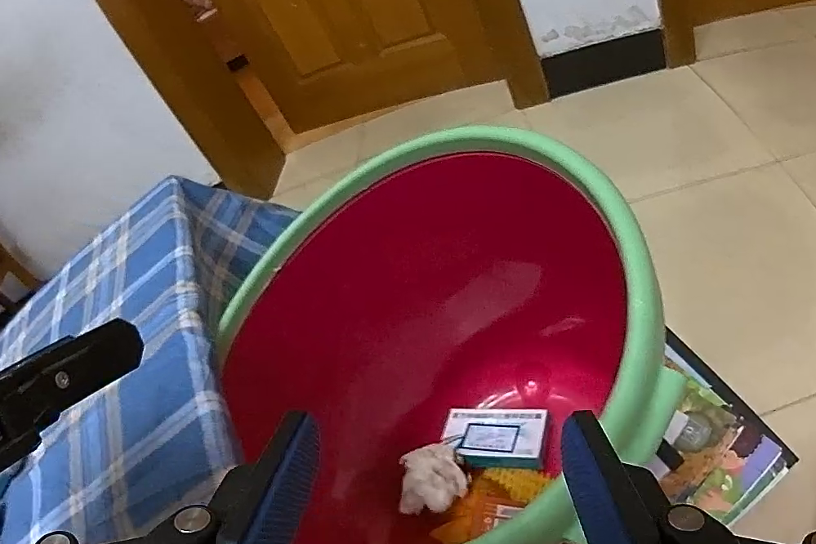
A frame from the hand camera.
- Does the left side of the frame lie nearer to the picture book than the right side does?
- No
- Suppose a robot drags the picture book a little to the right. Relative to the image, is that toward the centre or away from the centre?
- Away from the centre
